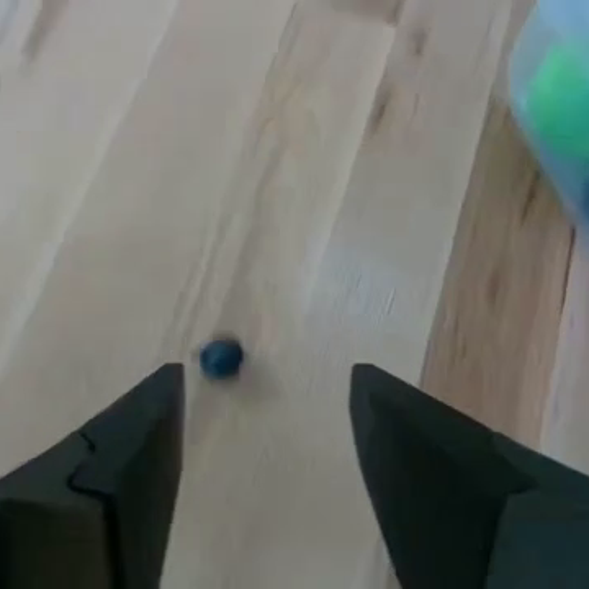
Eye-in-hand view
Q: Is the gripper going to be short of the small dark blue ball at column 221, row 359 even after moving 3.2 cm in the direction it points?
A: yes
Q: Please report the left/right offset of the small dark blue ball at column 221, row 359 from the gripper. Report lengths in cm. Count right as positive.
A: -1.3
